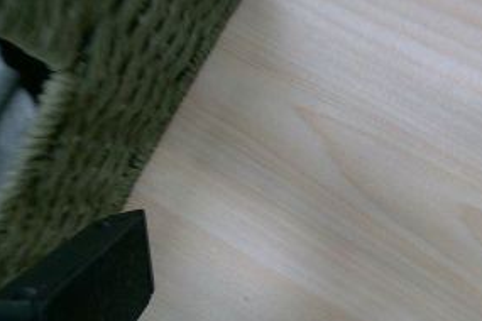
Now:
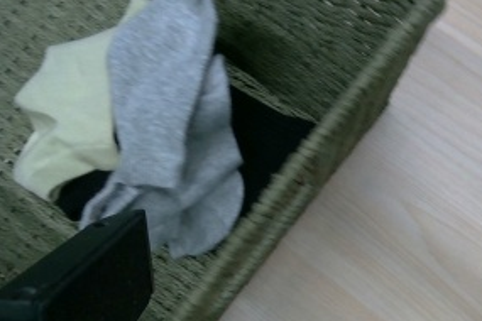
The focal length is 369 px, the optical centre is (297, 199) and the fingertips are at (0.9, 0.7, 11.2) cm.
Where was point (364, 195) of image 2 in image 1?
[240, 107]
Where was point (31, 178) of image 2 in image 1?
out of view
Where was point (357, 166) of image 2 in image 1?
[225, 66]
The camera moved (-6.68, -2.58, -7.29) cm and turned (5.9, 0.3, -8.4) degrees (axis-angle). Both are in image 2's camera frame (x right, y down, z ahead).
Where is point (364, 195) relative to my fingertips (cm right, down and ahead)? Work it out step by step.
Same point in image 1: (240, 107)
Lens distortion: small
Without the rotation = (240, 107) rotated by (-5.9, -0.3, 8.4) degrees = (250, 139)
Disparity in x = 250 - 364 = -114 px
Pixels from centre = 250 - 297 = -47 px
Depth = (focal length × move right - pixels from centre × move ahead) / disparity = (369 × (-6.68) - (-47) × (-7.29)) / (-114) = (-2464.92 - 342.63) / (-114) = -2807.55 / (-114) = 24.6 cm
Right of the camera = (x - centre x) × depth / focal length = (364 - 297) × 24.6 / 369 = 4.5 cm
Down from the camera = (y - centre y) × depth / focal length = (195 - 199) × 24.6 / 369 = -0.3 cm
Offset = (right, down, depth) - fingertips = (4.5, -0.3, 24.6) - (0.9, 0.7, 11.2) = (3.6, -1.0, 13.4) cm
Would closing now pinch that exact spot? no
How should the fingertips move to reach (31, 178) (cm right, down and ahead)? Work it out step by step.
Same point in image 1: out of view, so can't triangulate
Depth ≈ 22.4 cm
Right of the camera ≈ -16.3 cm
Down from the camera ≈ -1.3 cm
Offset = (right, down, depth) - fingertips = (-16.3, -1.3, 22.4) - (0.9, 0.7, 11.2) = (-17.2, -2.0, 11.2) cm
Would closing now pinch that exact spot? no
